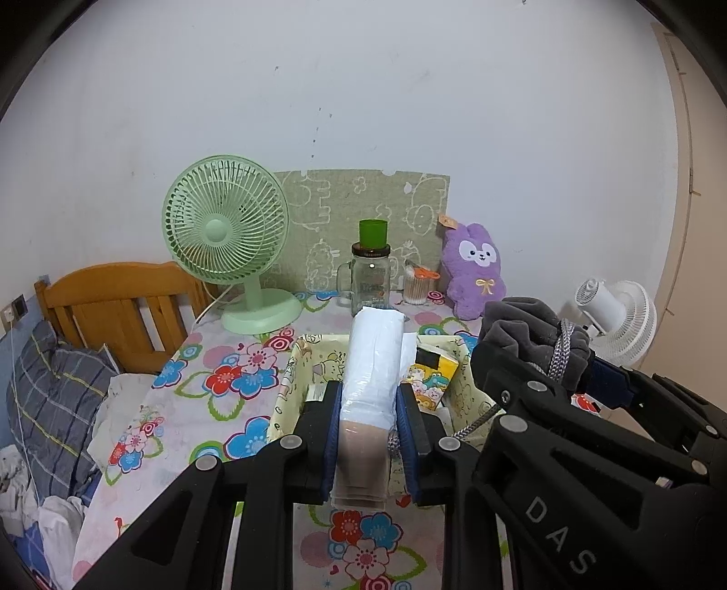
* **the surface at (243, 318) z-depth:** 507 mm
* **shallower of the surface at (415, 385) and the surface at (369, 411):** the surface at (369, 411)
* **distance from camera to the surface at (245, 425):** 311 mm
